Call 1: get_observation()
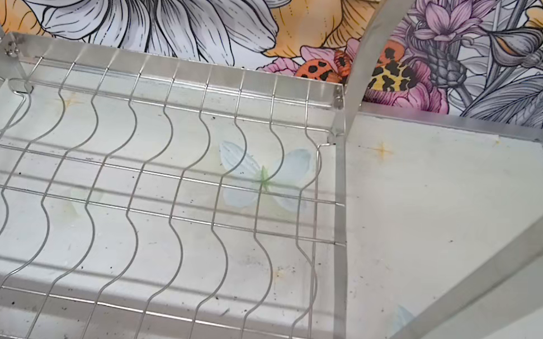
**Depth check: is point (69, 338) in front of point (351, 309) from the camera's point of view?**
yes

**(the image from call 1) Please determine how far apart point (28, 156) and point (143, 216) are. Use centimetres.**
14.8 cm

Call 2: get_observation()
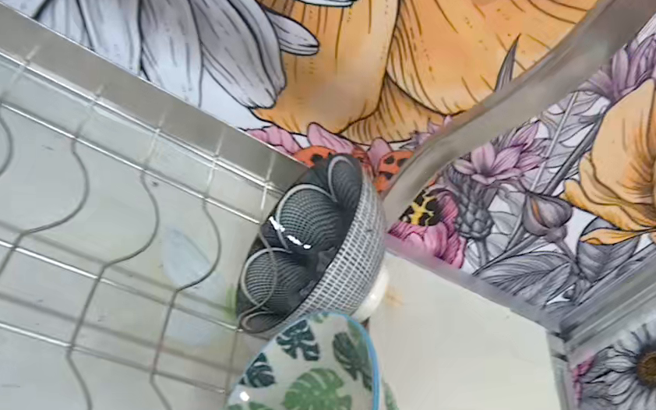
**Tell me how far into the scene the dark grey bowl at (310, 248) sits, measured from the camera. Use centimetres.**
36.8 cm

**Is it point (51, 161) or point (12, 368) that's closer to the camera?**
point (12, 368)

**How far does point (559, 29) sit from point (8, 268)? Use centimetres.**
37.5 cm

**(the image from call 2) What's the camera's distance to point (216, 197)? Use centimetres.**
36.0 cm

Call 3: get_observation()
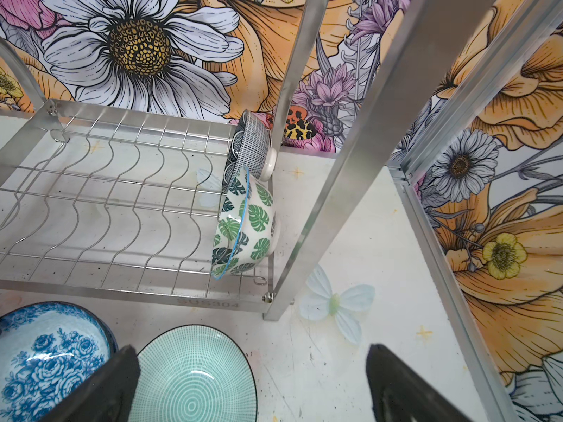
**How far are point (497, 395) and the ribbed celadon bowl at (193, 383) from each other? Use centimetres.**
39.4 cm

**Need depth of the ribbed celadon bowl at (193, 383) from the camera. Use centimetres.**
20.9 cm

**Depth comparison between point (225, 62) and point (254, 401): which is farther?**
point (225, 62)

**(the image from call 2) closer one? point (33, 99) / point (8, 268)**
point (8, 268)

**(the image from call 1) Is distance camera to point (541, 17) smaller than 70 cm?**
yes

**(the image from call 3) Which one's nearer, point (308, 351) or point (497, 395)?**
point (308, 351)

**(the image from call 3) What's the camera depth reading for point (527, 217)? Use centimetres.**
37.9 cm

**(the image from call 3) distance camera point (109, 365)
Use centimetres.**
7.1 cm

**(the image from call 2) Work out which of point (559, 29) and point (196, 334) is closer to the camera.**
point (196, 334)

